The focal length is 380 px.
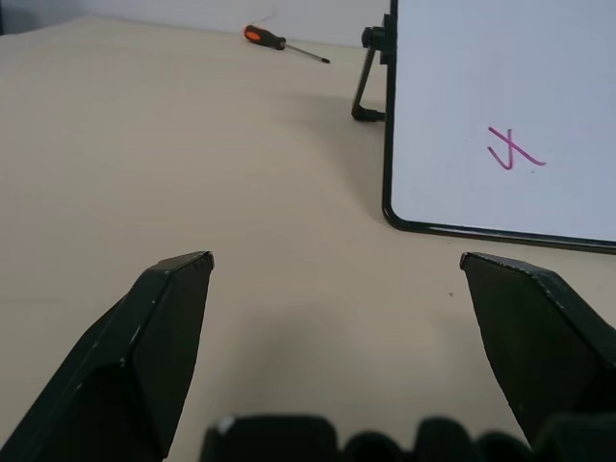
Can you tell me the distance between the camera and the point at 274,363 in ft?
0.40

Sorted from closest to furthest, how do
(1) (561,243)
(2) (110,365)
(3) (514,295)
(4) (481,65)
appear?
(2) (110,365) → (3) (514,295) → (1) (561,243) → (4) (481,65)

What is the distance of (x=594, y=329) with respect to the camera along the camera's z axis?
6.3cm

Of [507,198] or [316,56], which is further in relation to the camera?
[316,56]

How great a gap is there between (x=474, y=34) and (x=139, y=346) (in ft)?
0.91

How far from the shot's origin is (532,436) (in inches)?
2.84

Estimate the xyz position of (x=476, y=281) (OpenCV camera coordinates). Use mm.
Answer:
(43, 12, 97)

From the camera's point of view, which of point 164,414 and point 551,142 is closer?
point 164,414

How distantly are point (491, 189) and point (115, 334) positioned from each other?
0.21 meters

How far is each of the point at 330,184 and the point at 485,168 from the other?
91mm

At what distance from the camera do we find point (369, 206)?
0.22 m

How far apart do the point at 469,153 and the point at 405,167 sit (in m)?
0.04

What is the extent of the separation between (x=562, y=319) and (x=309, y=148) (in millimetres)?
230

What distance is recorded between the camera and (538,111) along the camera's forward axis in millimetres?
230

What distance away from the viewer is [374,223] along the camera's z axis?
211 millimetres

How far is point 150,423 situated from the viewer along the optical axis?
65 mm

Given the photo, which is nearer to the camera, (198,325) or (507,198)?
(198,325)

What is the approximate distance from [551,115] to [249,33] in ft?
1.29

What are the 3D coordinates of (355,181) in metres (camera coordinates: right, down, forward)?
(0.031, -0.033, 0.247)

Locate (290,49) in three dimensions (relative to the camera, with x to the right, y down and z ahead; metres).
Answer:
(-0.023, -0.243, 0.502)

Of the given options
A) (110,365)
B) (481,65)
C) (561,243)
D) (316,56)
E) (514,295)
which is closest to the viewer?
(110,365)

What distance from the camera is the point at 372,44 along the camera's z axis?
24.5 centimetres

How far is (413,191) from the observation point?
0.698ft
